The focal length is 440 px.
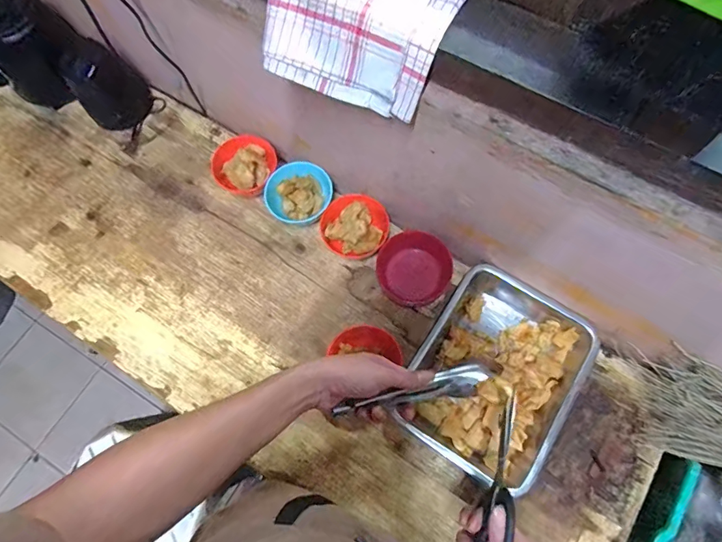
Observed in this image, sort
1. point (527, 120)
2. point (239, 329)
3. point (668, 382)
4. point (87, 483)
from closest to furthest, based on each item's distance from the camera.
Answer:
point (87, 483) < point (527, 120) < point (668, 382) < point (239, 329)

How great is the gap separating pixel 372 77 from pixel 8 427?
5.782 ft

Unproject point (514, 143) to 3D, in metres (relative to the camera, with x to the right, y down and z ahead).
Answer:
(0.152, -0.126, 0.429)

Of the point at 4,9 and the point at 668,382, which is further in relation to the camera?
the point at 4,9

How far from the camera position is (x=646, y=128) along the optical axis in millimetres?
366

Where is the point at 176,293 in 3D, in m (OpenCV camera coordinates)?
(-0.307, 0.037, 0.737)

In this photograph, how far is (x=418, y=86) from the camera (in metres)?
0.437

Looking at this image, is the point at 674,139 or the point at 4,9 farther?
the point at 4,9

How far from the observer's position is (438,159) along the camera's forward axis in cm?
53.2

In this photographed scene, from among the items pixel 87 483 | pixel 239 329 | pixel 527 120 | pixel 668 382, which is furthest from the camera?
pixel 239 329

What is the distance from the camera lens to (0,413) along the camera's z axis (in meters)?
1.483

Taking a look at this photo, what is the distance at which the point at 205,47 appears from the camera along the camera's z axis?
2.333 feet

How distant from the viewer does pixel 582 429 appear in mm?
643

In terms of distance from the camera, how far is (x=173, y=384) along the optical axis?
678 mm

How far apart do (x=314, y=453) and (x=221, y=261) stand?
348mm

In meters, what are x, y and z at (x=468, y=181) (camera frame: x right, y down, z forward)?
(0.134, -0.111, 0.541)

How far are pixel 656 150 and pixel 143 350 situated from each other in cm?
72.1

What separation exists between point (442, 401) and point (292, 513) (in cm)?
28.1

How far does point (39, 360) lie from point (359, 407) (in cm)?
147.0

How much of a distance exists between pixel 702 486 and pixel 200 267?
2.616 ft

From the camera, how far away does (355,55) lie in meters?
0.445

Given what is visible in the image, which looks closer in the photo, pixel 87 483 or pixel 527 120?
pixel 87 483

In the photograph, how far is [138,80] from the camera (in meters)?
0.821
